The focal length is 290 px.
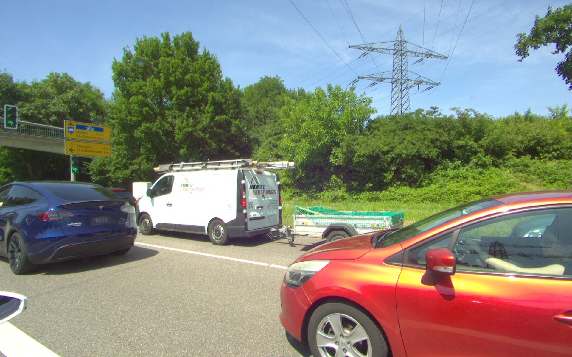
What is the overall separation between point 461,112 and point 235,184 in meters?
16.0

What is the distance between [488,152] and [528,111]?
576cm

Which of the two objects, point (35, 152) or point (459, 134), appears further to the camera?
point (35, 152)

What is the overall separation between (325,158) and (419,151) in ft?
19.4

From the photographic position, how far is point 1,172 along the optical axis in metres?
35.6

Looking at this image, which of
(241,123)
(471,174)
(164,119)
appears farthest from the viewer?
(164,119)

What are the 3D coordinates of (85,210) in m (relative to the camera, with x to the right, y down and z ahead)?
(-3.56, 0.46, 5.18)

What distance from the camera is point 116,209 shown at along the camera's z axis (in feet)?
18.5

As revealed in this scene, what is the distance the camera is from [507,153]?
56.7 feet

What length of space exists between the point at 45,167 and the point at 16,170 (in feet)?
24.0

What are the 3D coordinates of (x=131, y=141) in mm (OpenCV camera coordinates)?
(-13788, -3642, 26078)

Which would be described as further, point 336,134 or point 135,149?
point 135,149

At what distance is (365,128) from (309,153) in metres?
5.43

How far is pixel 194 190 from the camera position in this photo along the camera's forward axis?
8033mm

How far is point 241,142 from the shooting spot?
25682 millimetres

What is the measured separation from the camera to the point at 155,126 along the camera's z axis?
23072mm

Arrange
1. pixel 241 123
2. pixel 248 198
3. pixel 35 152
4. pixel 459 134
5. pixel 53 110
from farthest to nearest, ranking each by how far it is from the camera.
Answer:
pixel 35 152 → pixel 53 110 → pixel 241 123 → pixel 459 134 → pixel 248 198

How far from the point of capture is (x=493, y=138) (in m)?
16.9

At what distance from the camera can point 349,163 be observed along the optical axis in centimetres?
1821

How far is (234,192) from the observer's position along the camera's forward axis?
7.29 metres

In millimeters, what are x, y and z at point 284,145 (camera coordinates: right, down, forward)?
(-164, -2475, 19756)

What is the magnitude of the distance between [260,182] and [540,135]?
1815 centimetres
